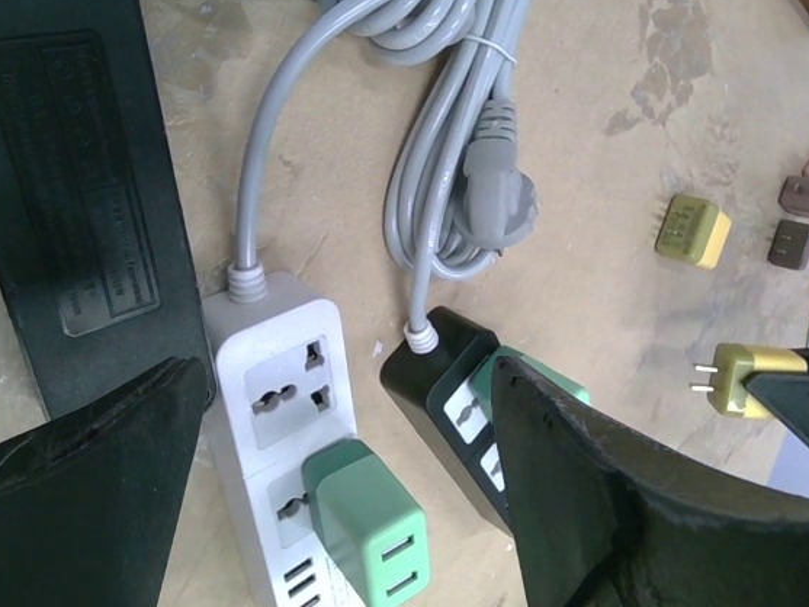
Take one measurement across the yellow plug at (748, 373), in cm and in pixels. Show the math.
True size ≈ 4.5 cm
Opposite edges: (745, 417), (751, 345)
Apparent size = √((751 - 745)² + (417 - 345)²) = 72 px
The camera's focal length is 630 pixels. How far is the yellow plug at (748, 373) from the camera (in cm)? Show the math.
Depth = focal length · true size / apparent size = 630 · 4.5 / 72 = 39.4 cm
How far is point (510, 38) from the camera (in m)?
0.241
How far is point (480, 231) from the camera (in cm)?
24.3
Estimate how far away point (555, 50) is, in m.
0.303
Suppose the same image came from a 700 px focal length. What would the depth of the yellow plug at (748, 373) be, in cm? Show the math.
Depth = focal length · true size / apparent size = 700 · 4.5 / 72 = 43.8 cm
